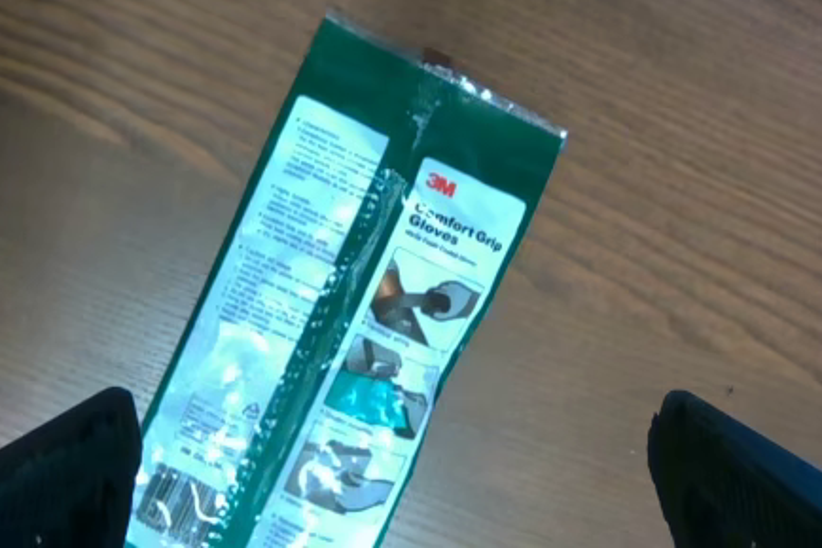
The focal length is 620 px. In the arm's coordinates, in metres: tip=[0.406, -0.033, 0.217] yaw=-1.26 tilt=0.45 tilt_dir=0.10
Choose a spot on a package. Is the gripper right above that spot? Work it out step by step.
Package: pixel (400, 175)
Going straight down, the gripper lands at: (346, 266)
Gap right in the image ~ 0.027 m
Gap up in the image ~ 0.046 m
Image right, in the arm's axes = (cos(yaw), sin(yaw)) = (cos(-1.26), sin(-1.26)) = (0.306, -0.952)
Image up, in the arm's axes = (-sin(yaw), cos(yaw)) = (0.952, 0.306)
Move = gap right * image right + gap up * image up = 0.027 * (0.306, -0.952) + 0.046 * (0.952, 0.306) = (0.052, -0.012) m
Target = tip + move = (0.406, -0.033) + (0.052, -0.012) = (0.458, -0.045) m
Distance to move = sqrt(0.052**2 + (-0.012)**2) = 0.053 m
Lined up (within 0.02 m)? 0.053 >= 0.02, so no
